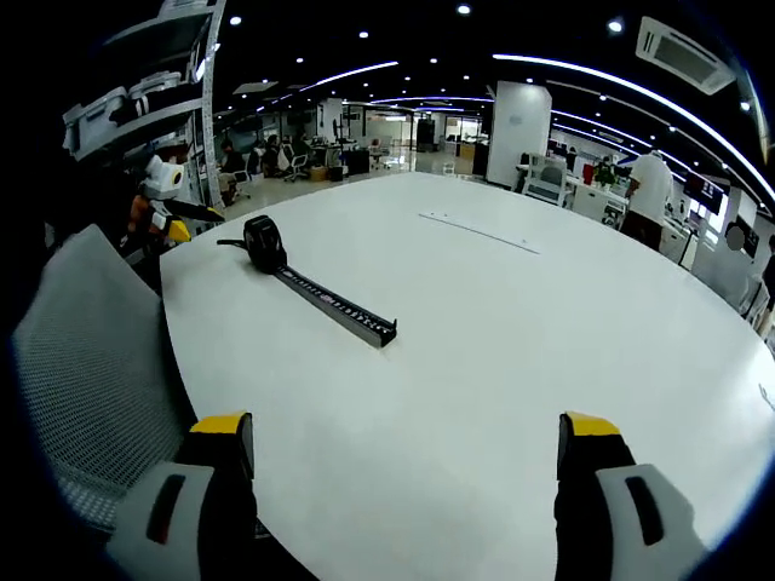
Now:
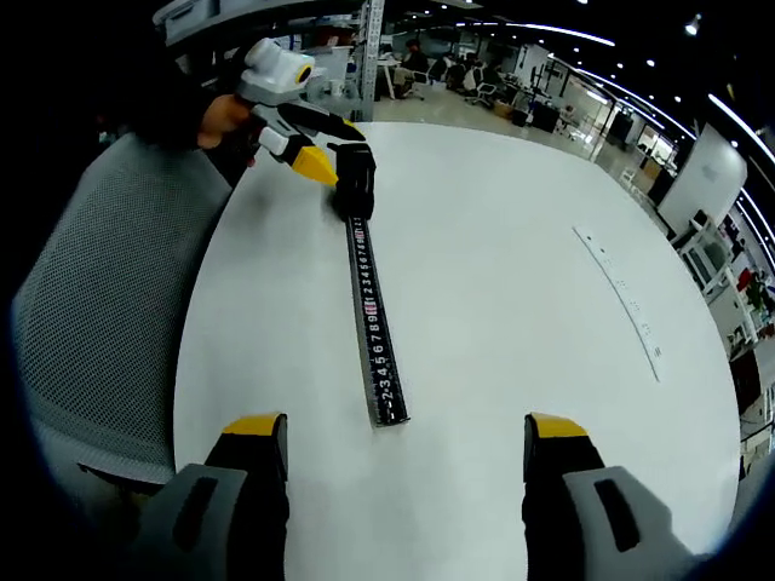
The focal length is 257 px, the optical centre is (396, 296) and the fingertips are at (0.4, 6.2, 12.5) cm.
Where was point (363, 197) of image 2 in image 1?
[277, 253]
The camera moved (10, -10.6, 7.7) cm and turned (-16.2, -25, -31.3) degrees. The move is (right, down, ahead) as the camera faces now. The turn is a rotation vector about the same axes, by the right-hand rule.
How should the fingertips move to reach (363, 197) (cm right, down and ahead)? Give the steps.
Same point in image 1: (277, 253)
Lens distortion: too large to triangulate
Depth ≈ 28.4 cm
Right of the camera ≈ -3.9 cm
Down from the camera ≈ -11.6 cm
Offset = (right, down, depth) − fingertips = (-3.9, -11.6, 28.4) − (0.4, 6.2, 12.5) = (-4.3, -17.8, 15.9) cm
Between the fingers? no
